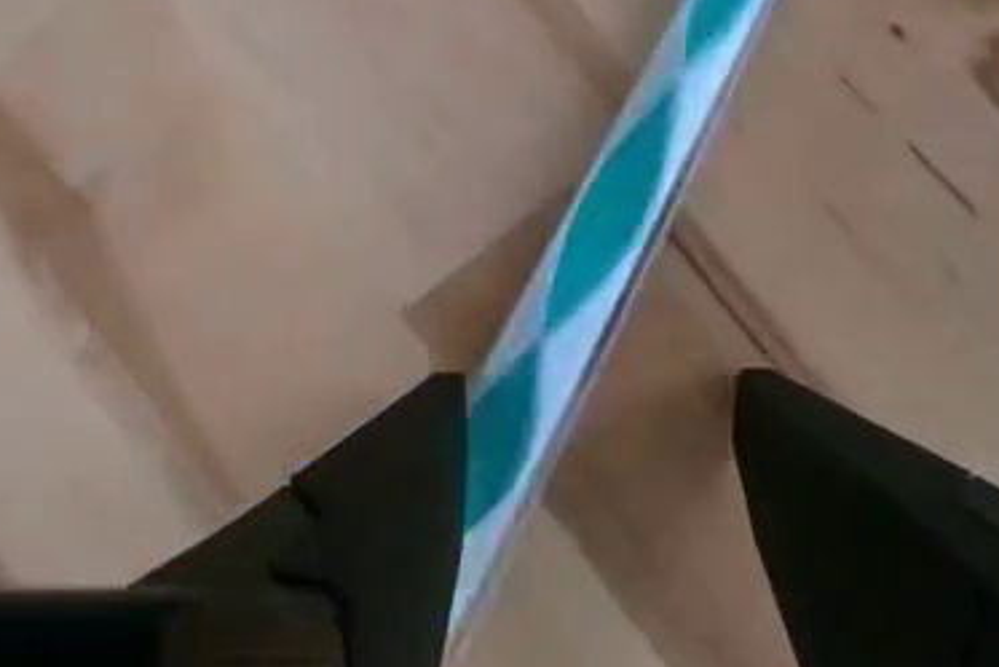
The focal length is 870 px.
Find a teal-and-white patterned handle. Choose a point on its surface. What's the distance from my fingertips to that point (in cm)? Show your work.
Where the fingertips would meet: pixel (615, 406), depth: about 10.9 cm
Teal-and-white patterned handle: pixel (558, 328), depth: about 11.2 cm
Ahead = object depth - fingertip depth = 11.2 - 10.9 = 0.3 cm
Right of the fingertips: about -0.7 cm
Down from the fingertips: about -1.0 cm
Total distance = sqrt(ahead^2 + right^2 + down^2) = sqrt(0.3^2 + (-0.7)^2 + (-1.0)^2) = 1.3 cm
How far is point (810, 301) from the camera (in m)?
0.115
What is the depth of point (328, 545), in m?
0.063
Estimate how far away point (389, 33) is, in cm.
12.1
